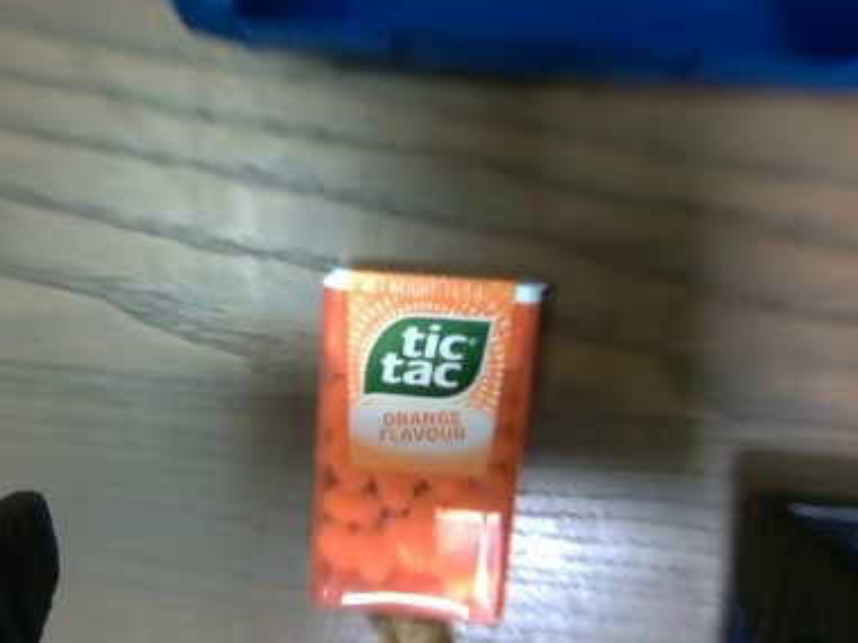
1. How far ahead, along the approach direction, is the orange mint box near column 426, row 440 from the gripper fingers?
approximately 3.9cm
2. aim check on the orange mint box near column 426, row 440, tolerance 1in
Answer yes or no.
yes
